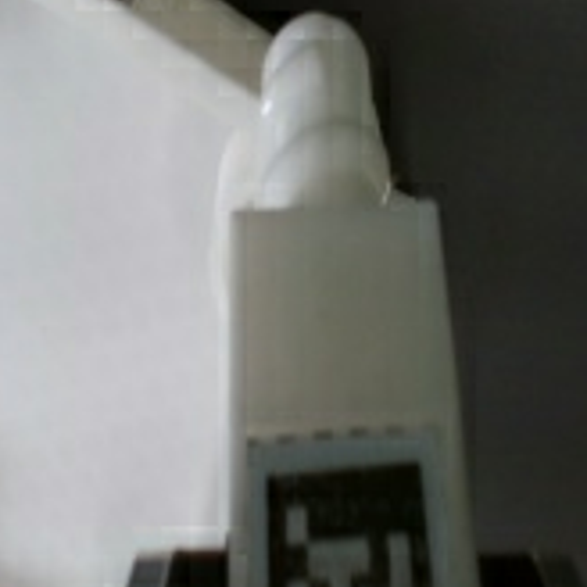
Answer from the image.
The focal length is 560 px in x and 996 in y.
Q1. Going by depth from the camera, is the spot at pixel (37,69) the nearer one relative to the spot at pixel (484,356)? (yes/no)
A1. Yes.

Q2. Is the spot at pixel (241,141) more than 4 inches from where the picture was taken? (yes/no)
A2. Yes.

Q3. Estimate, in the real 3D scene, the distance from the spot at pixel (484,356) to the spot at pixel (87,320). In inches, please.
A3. 5.5 inches.

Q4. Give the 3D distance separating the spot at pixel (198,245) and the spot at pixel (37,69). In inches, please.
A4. 2.1 inches.

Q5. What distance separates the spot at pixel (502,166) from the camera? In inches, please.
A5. 7.2 inches.

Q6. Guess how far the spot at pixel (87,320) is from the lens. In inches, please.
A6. 7.6 inches.

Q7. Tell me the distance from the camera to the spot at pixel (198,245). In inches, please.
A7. 7.3 inches.

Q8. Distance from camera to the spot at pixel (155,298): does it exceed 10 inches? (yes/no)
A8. No.

